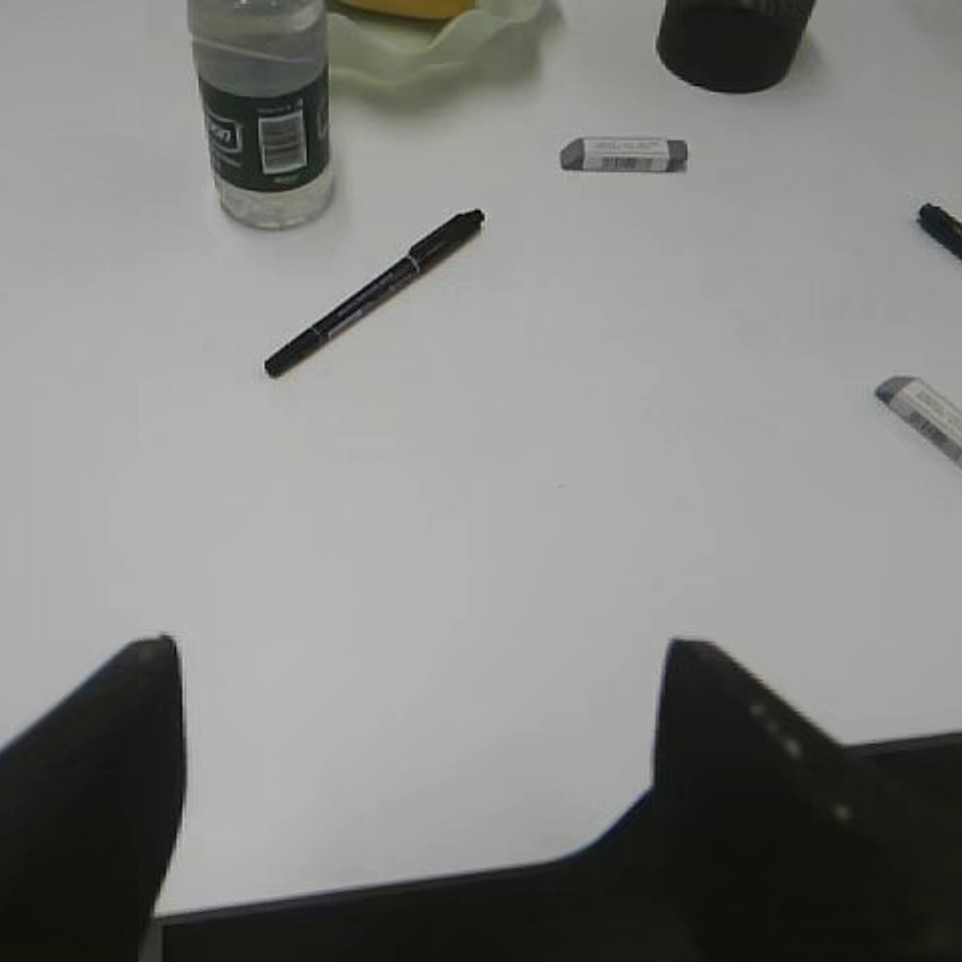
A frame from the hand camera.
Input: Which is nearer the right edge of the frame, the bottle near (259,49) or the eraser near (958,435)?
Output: The eraser.
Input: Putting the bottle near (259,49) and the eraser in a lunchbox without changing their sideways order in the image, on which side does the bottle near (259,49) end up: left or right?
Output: Left.
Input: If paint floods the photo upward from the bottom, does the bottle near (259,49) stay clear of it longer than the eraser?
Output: Yes.
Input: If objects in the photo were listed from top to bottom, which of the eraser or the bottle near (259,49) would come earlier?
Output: The bottle.
